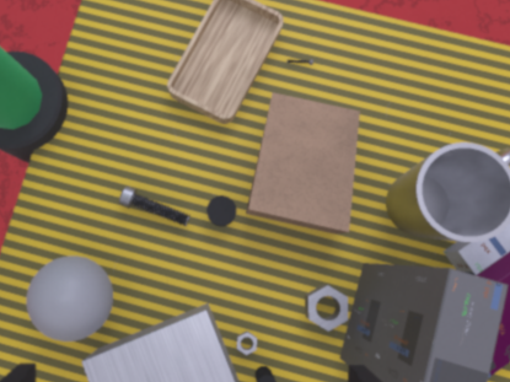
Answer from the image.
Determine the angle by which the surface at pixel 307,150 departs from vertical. 70°
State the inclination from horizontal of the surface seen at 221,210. 0°
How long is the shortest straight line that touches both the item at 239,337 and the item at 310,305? 46 millimeters
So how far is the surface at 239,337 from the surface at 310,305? 65 millimeters
